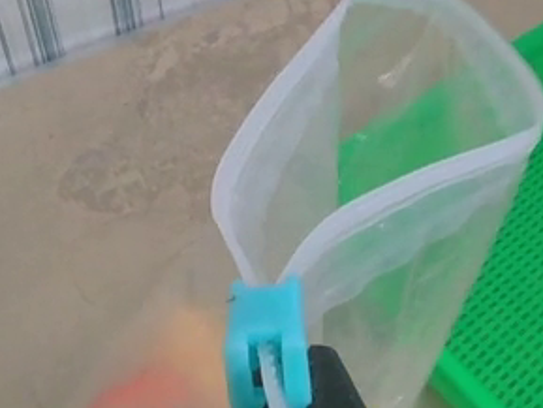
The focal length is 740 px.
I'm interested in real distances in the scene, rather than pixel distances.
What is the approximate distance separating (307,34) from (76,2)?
226mm

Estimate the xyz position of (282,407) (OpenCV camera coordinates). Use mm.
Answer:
(1, 21, 79)

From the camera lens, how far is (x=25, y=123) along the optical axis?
63.3cm

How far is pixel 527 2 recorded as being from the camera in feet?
2.51

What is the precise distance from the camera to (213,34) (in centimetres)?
71.7

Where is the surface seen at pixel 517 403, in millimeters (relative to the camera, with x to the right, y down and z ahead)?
(158, 127, 480)

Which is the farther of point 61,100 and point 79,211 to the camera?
point 61,100

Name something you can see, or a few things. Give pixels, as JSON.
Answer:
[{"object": "zipper", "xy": [425, 185]}]

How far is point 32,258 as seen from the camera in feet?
1.79

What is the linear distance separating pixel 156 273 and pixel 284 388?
0.47 meters

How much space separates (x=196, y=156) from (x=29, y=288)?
0.17 metres

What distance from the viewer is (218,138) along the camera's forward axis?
627mm

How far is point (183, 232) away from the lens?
22.20 inches

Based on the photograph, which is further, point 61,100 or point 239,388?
point 61,100

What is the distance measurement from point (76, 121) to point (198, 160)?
4.64 inches

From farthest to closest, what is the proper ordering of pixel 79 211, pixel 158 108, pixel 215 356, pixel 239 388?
pixel 158 108
pixel 79 211
pixel 215 356
pixel 239 388

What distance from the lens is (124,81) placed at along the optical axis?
0.67 m

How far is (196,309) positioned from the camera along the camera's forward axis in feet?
1.71
